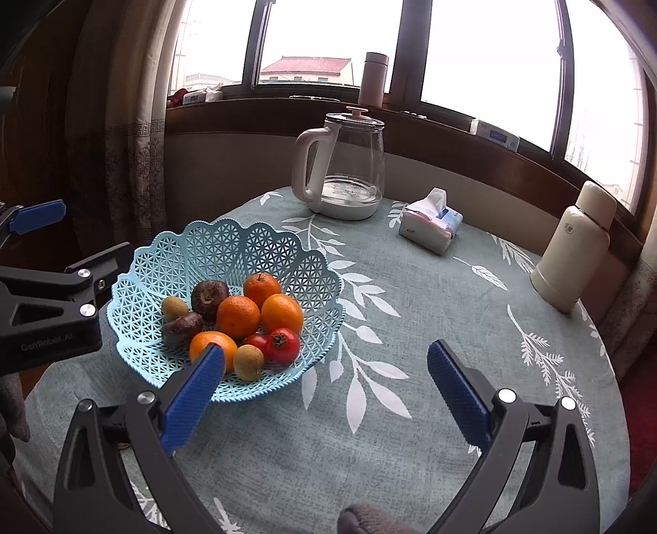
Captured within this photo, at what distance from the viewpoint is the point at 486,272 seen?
37.6cm

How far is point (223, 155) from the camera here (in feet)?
2.385

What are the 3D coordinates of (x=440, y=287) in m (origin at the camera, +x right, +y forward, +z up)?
(0.158, 0.325, -0.022)

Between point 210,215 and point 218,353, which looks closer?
point 218,353

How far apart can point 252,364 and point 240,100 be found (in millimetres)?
772

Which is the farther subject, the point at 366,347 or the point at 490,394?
the point at 366,347

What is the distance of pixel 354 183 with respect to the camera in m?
0.442

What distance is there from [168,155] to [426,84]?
3.188ft

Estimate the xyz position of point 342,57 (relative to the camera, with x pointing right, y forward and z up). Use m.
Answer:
(0.052, 0.603, 0.695)

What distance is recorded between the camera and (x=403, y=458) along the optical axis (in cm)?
15.0

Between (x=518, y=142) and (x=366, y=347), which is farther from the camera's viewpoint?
(x=518, y=142)

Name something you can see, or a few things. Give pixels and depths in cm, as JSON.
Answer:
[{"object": "leaf-printed grey-green tablecloth", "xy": [452, 329], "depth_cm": 26.9}]

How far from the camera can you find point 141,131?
59.6 cm

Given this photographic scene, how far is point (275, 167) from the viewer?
0.699 meters

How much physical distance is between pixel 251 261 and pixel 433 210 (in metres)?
0.336

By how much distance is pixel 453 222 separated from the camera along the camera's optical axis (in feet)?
1.366

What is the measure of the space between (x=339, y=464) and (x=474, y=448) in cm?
12.2

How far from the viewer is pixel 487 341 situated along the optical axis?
25.6 cm
